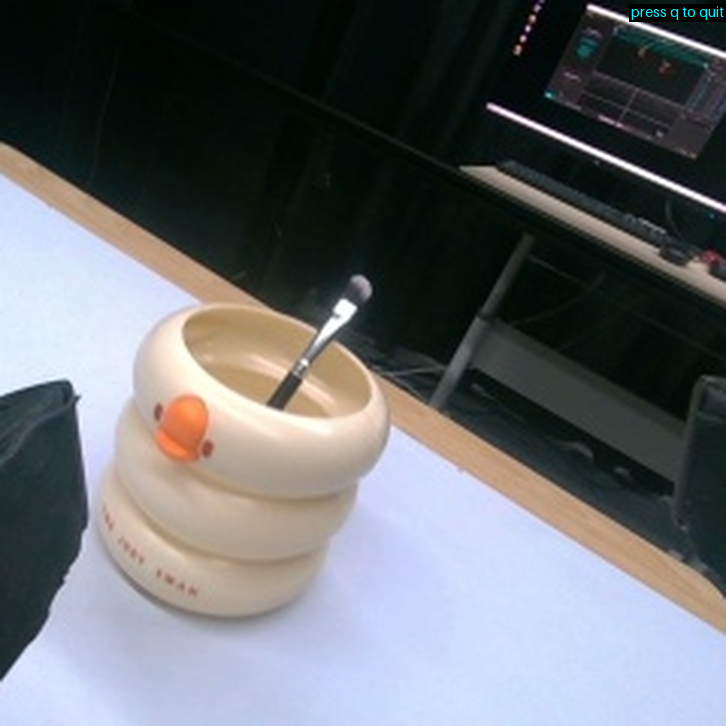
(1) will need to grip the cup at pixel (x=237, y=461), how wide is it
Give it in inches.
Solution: The width across the cup at pixel (x=237, y=461) works out to 3.8 inches.
